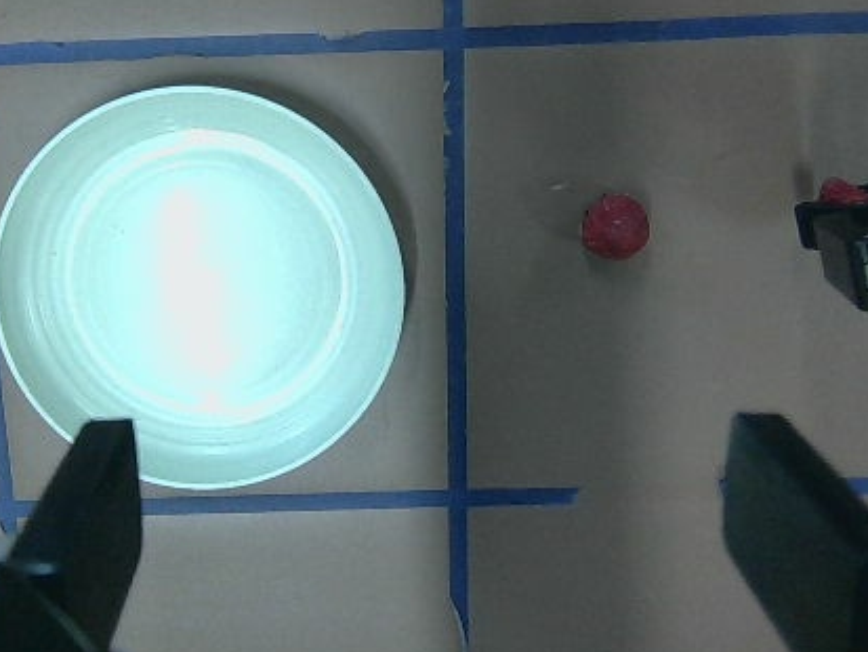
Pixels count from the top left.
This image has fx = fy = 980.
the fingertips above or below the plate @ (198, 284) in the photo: Below.
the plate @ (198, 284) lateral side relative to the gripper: Left.
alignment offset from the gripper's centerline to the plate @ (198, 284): Left 3.9 inches, then down 2.6 inches.
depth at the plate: 19.1 inches.
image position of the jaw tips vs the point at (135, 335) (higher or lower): Lower.
